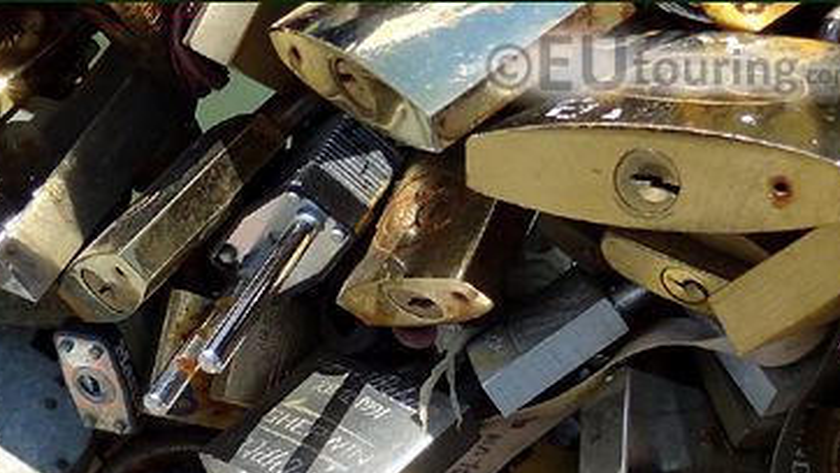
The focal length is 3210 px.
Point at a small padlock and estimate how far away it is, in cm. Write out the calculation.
Location: (284, 246)
Opposite edges: (151, 413), (374, 133)
Size in pixels = √((374 - 151)² + (413 - 133)²) = 358 px
Real size ≈ 9.0 cm
Distance from the camera = focal length × real size / size in pixels = 3210 × 9.0 / 358 = 80.7 cm
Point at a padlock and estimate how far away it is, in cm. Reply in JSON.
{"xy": [35, 182], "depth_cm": 84.9}
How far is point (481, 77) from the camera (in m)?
0.757
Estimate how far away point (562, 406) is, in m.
0.803
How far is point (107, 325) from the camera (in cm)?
86.6
